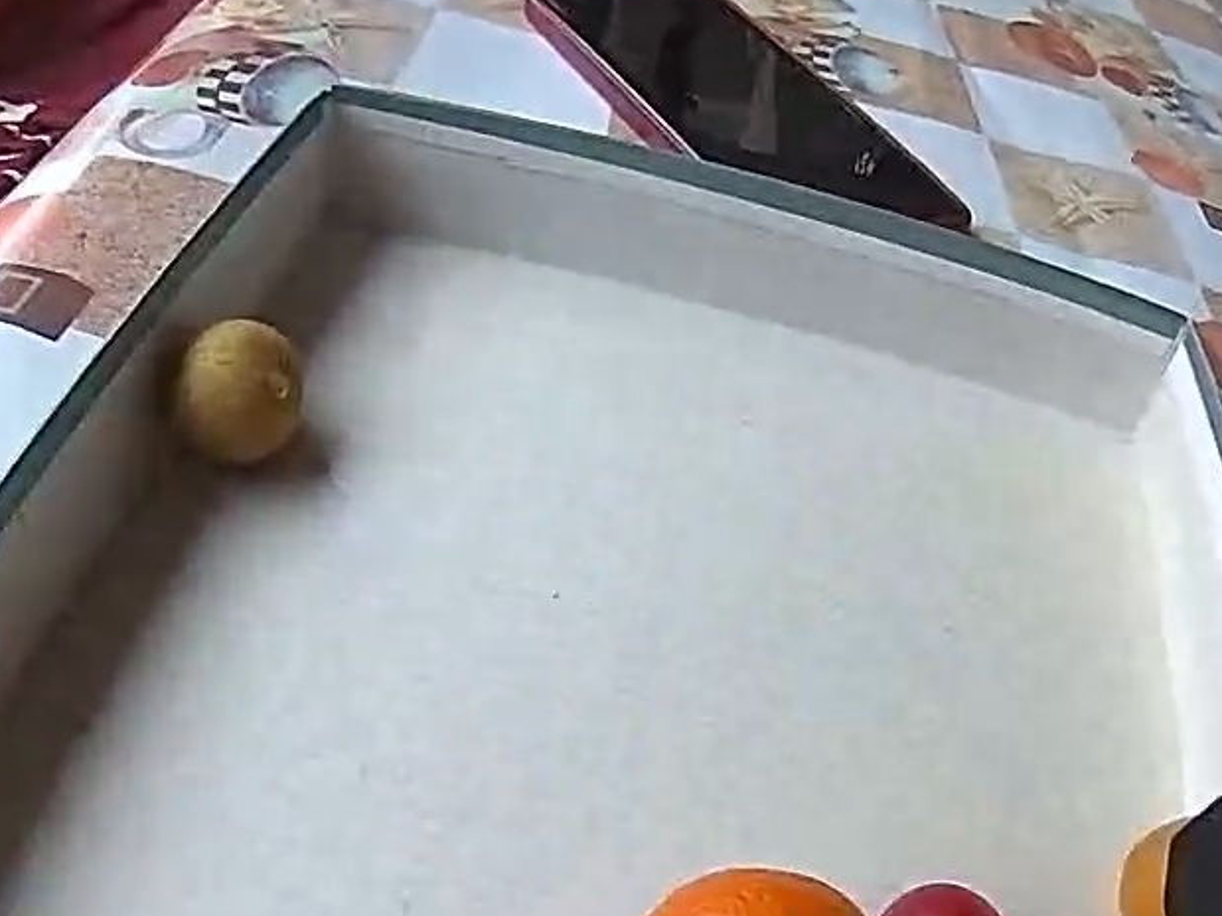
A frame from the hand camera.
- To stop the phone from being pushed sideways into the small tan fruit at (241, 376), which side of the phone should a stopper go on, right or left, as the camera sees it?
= left
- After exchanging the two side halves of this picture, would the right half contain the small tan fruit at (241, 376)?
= yes
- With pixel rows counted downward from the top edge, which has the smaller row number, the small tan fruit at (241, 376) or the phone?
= the phone
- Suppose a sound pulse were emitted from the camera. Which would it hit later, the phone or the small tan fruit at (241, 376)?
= the phone
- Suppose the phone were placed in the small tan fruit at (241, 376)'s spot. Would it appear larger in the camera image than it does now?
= yes
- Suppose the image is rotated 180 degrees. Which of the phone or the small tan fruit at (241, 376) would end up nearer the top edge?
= the small tan fruit
